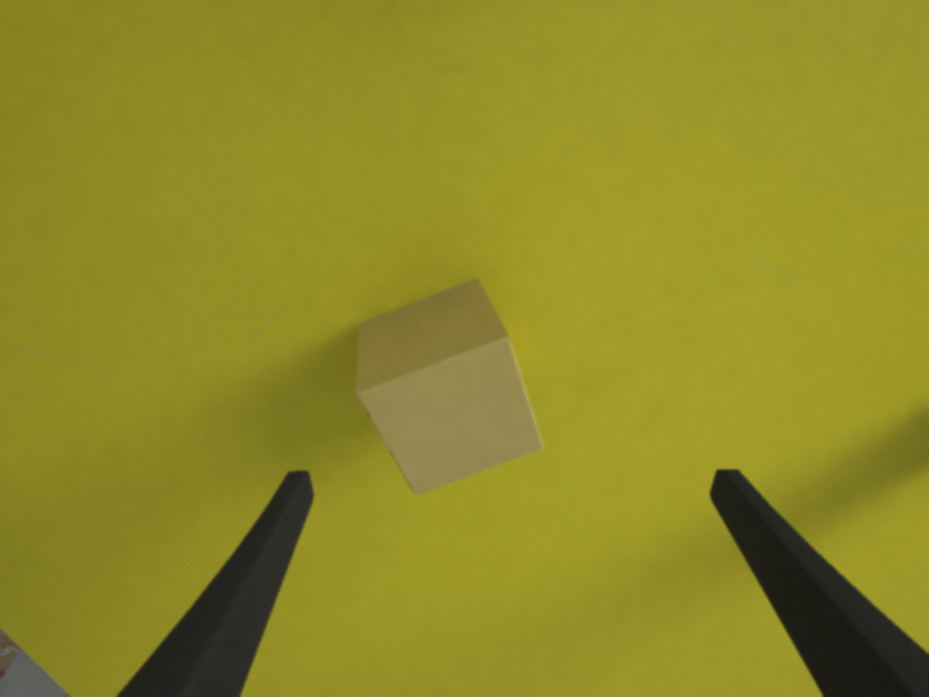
To point right at the block located at (444, 388), I need to shift 18 mm left and 20 mm up.
Centering the tool tip on the point at (694, 680) calls for a sideways translation of 174 mm right.
The along-axis distance from the fingertips to the block located at (444, 388) works out to 17 mm.
